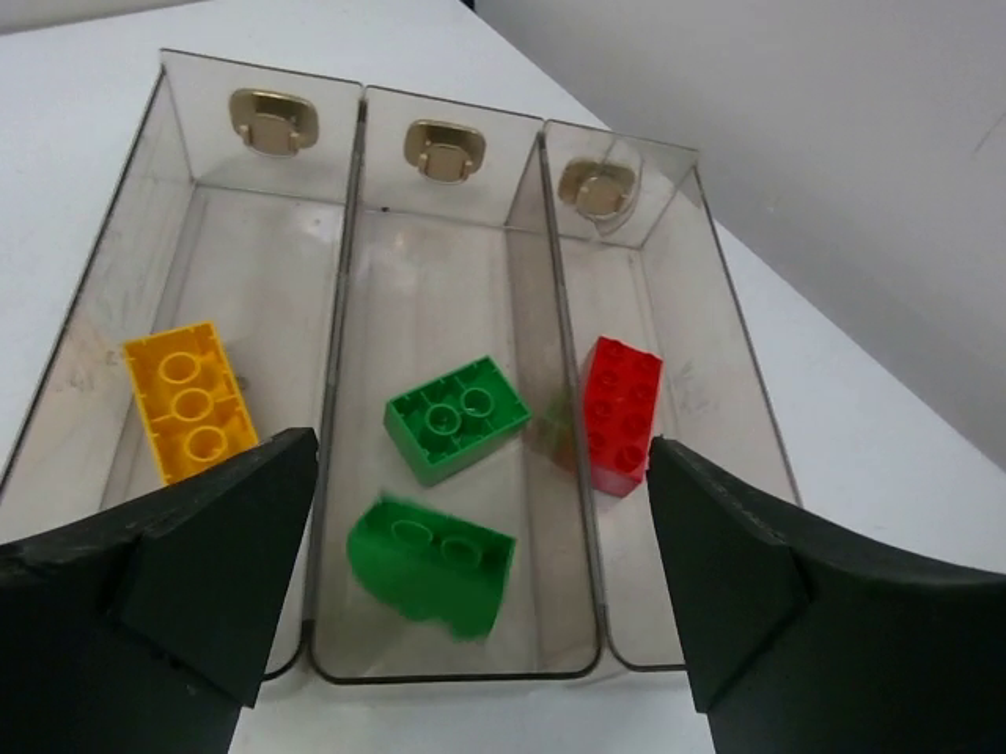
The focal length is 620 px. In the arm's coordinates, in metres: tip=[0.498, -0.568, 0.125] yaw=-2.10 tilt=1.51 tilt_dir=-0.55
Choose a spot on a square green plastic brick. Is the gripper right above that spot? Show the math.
Square green plastic brick: at (448, 423)
Going straight down, the gripper lands at: (436, 538)
Error right in the image ≈ 0.004 m
Error up in the image ≈ 0.053 m
Image right, in the arm's axes = (cos(yaw), sin(yaw)) = (cos(-2.10), sin(-2.10)) = (-0.505, -0.863)
Image up, in the arm's axes = (-sin(yaw), cos(yaw)) = (0.863, -0.505)
Move = error right × image right + error up × image up = 0.004 × (-0.505, -0.863) + 0.053 × (0.863, -0.505) = (0.044, -0.030) m
Target = tip + move = (0.498, -0.568) + (0.044, -0.030) = (0.542, -0.598) m
Distance to move = √(0.044² + (-0.030)²) = 0.053 m
Lined up (within 0.02 m)? 0.053 ≥ 0.02, so no
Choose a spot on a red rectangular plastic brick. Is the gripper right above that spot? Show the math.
Red rectangular plastic brick: at (623, 376)
Going straight down, the gripper lands at: (436, 538)
Error right in the image ≈ 0.078 m
Error up in the image ≈ 0.087 m
Image right, in the arm's axes = (cos(yaw), sin(yaw)) = (cos(-2.10), sin(-2.10)) = (-0.505, -0.863)
Image up, in the arm's axes = (-sin(yaw), cos(yaw)) = (0.863, -0.505)
Move = error right × image right + error up × image up = 0.078 × (-0.505, -0.863) + 0.087 × (0.863, -0.505) = (0.036, -0.111) m
Target = tip + move = (0.498, -0.568) + (0.036, -0.111) = (0.534, -0.679) m
Distance to move = √(0.036² + (-0.111)²) = 0.117 m
Lined up (within 0.02 m)? 0.117 ≥ 0.02, so no
